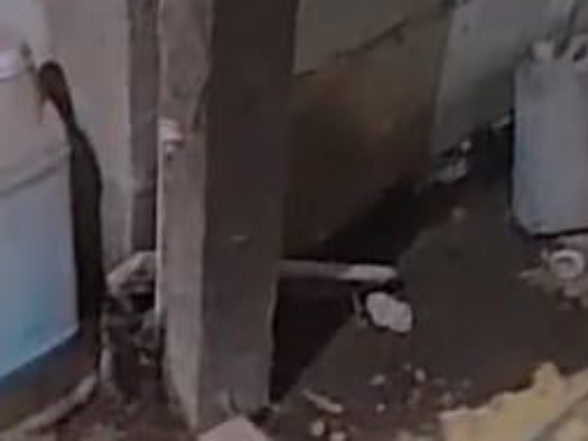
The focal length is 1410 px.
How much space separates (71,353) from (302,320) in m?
0.267

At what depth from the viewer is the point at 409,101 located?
1422 mm

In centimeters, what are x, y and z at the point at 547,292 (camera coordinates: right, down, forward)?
(26.7, 7.7, 149.8)

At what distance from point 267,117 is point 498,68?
0.498m

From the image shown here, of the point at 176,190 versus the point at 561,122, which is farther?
the point at 561,122

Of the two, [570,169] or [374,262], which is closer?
[374,262]

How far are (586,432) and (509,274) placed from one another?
206 millimetres

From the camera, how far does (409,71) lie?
1.404 m

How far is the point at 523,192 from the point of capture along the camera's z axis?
5.297 ft

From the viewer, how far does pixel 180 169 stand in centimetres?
113.5

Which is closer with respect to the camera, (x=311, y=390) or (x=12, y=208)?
(x=12, y=208)

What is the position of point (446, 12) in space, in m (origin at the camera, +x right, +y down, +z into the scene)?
(0.152, -0.207, 1.417)

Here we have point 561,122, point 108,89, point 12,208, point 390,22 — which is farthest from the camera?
point 561,122

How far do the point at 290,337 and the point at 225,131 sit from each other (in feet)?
1.094

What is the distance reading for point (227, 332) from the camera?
123.9cm

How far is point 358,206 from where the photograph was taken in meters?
1.435

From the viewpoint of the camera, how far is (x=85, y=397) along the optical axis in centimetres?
130.4

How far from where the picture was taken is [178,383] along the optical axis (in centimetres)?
127.9

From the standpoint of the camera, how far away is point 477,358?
1.424m

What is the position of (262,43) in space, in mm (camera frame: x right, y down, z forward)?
(-23, -131, 1045)

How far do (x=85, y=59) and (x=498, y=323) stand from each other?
1.690ft

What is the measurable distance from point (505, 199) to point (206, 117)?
59.4cm

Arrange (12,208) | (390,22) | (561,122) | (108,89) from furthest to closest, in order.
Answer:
(561,122) → (390,22) → (108,89) → (12,208)
